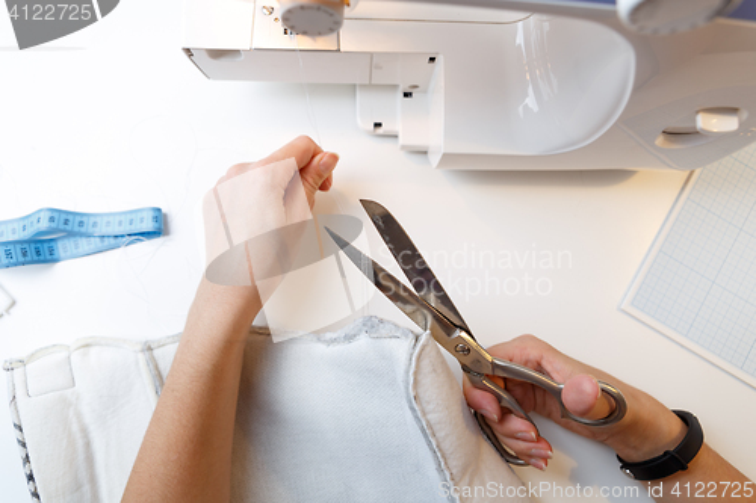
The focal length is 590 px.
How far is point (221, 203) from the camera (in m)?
0.451
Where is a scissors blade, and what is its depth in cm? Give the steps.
Position in the image: (413, 263)
Edges: (366, 200), (470, 334)
Span in pixels = sqrt((470 - 366)^2 + (334 - 200)^2) = 170 px
Actual span: about 11.9 cm
Distance = focal length * actual span / span in pixels = 590 * 11.9 / 170 = 41.3 cm
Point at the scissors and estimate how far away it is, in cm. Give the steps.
Position in the image: (455, 327)
Edges: (328, 230), (613, 423)
Span in pixels = sqrt((613 - 328)^2 + (423 - 230)^2) = 344 px
Actual span: about 23.3 cm
Distance = focal length * actual span / span in pixels = 590 * 23.3 / 344 = 40.0 cm
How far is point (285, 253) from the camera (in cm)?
44.2
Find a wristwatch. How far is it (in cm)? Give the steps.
Position in the image: (669, 456)
Edges: (631, 478), (702, 429)
Span in pixels = sqrt((702 - 631)^2 + (478 - 429)^2) = 86 px
Actual span: about 6.2 cm
Distance = focal length * actual span / span in pixels = 590 * 6.2 / 86 = 42.5 cm
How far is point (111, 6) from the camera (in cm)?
51.7
